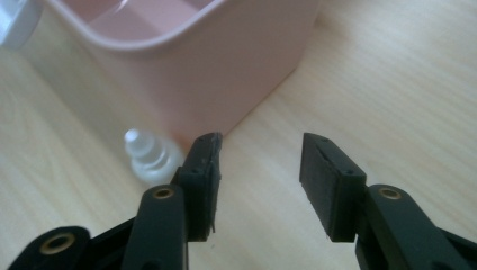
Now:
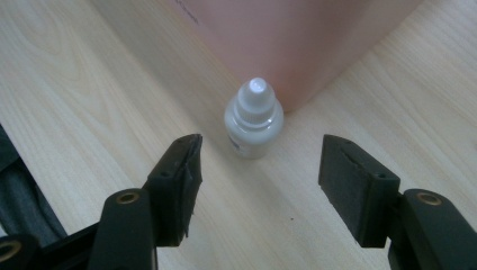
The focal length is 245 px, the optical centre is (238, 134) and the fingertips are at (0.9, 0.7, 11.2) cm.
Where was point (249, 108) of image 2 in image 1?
[135, 153]
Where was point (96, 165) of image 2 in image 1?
[37, 217]
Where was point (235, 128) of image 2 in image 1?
[138, 171]
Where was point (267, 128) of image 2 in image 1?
[163, 166]
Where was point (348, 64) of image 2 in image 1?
[252, 106]
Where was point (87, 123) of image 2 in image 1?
[32, 179]
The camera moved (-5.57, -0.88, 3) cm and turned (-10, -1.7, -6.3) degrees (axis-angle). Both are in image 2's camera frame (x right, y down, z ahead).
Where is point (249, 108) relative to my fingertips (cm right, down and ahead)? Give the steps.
Match in image 1: (135, 153)
Lens distortion: small
Without the rotation = (135, 153) rotated by (10, 1.7, 6.3) degrees = (144, 99)
Parallax in x = 144 - 249 = -105 px
Pixels from centre = 144 - 238 = -94 px
Depth = (focal length * move right - pixels from centre * move ahead) / parallax = (245 * (-5.57) - (-94) * 3) / (-105) = (-1364.65 - (-282)) / (-105) = -1082.65 / (-105) = 10.3 cm
Right of the camera = (x - centre x) * depth / focal length = (249 - 238) * 10.3 / 245 = 0.5 cm
Down from the camera = (y - centre y) * depth / focal length = (108 - 134) * 10.3 / 245 = -1.1 cm
Offset = (right, down, depth) - fingertips = (0.5, -1.1, 10.3) - (0.9, 0.7, 11.2) = (-0.4, -1.8, -0.9) cm
Between the fingers? no
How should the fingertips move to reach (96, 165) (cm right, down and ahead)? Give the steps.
Match in image 1: (37, 217)
Lens distortion: small
Without the rotation = (37, 217) rotated by (10, 1.7, 6.3) degrees = (50, 150)
Parallax in x = 50 - 96 = -46 px
Pixels from centre = 50 - 238 = -188 px
Depth = (focal length * move right - pixels from centre * move ahead) / parallax = (245 * (-5.57) - (-188) * 3) / (-46) = (-1364.65 - (-564)) / (-46) = -800.65 / (-46) = 17.4 cm
Right of the camera = (x - centre x) * depth / focal length = (96 - 238) * 17.4 / 245 = -10.1 cm
Down from the camera = (y - centre y) * depth / focal length = (165 - 134) * 17.4 / 245 = 2.2 cm
Offset = (right, down, depth) - fingertips = (-10.1, 2.2, 17.4) - (0.9, 0.7, 11.2) = (-11.0, 1.5, 6.2) cm
Between the fingers? no
